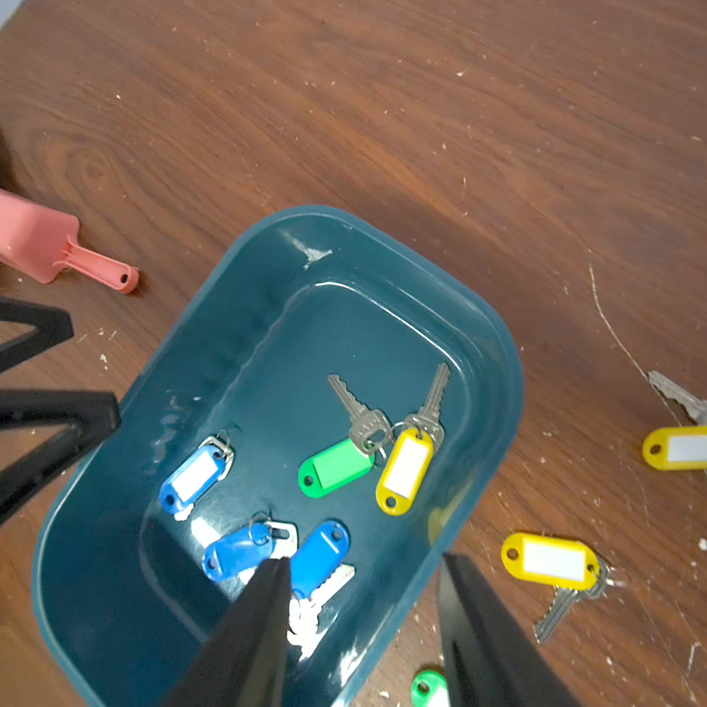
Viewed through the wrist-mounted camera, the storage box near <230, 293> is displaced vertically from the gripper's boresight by 17 mm up.
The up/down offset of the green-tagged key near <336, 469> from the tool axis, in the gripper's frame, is 79 mm down.
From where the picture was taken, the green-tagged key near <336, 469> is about 243 mm away.
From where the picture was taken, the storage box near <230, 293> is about 227 mm away.
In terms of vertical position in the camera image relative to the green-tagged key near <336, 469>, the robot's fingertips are further down.
